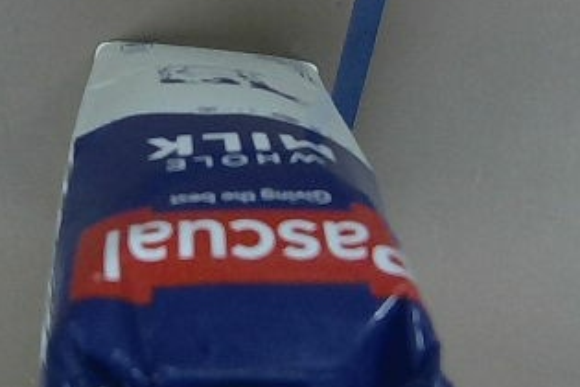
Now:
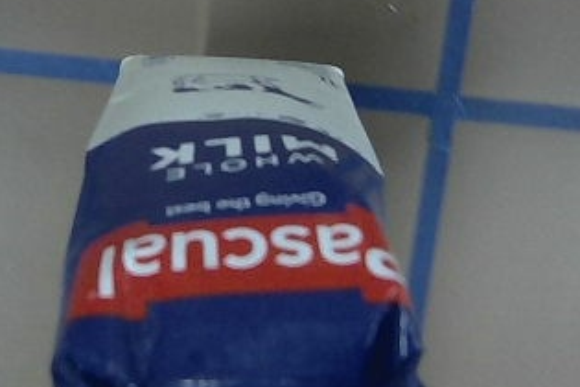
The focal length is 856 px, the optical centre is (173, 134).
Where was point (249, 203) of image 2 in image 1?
moved
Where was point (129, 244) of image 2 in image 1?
moved
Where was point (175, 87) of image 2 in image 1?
moved
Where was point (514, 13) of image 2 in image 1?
out of view
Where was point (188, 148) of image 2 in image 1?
moved
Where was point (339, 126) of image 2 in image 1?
moved
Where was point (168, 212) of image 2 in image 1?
moved
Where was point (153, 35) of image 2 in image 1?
out of view
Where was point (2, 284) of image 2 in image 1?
out of view
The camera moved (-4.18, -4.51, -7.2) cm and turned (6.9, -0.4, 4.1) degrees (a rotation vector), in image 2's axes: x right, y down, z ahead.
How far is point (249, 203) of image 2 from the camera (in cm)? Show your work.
In image 1: it moved, so can't triangulate
Depth by eye ≈ 15.4 cm
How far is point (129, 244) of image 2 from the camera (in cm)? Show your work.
In image 1: it moved, so can't triangulate
Depth by eye ≈ 14.7 cm
